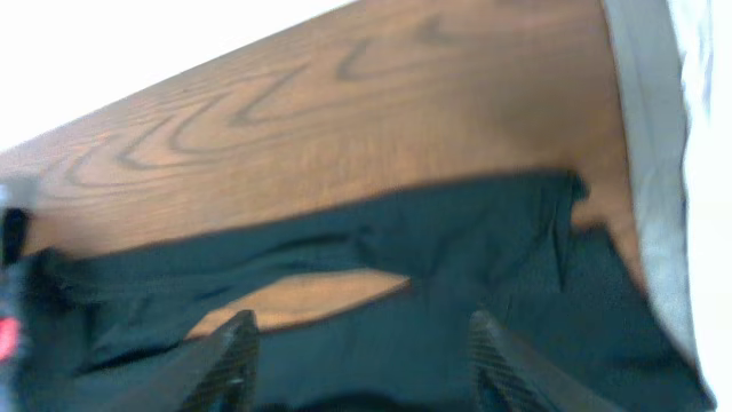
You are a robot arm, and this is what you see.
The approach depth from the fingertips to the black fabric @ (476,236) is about 18.6 cm.
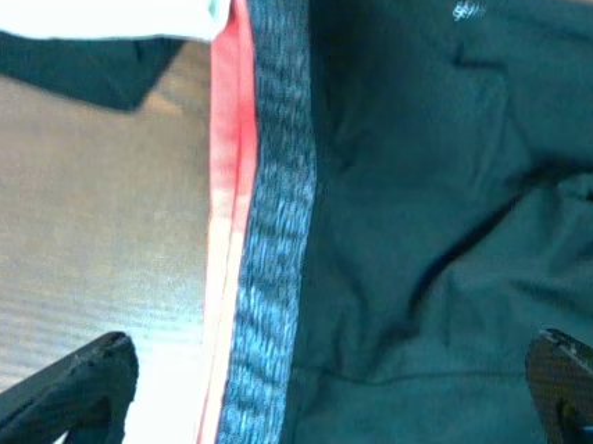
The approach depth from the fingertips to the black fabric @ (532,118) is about 23.5 cm.
